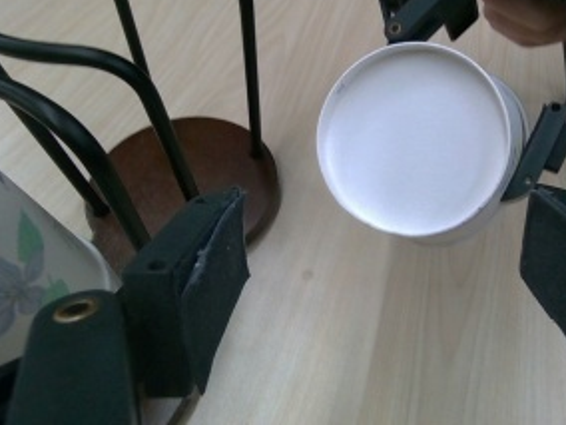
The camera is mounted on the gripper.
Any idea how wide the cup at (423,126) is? about 5.4 centimeters
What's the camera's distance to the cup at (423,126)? about 11.8 centimeters
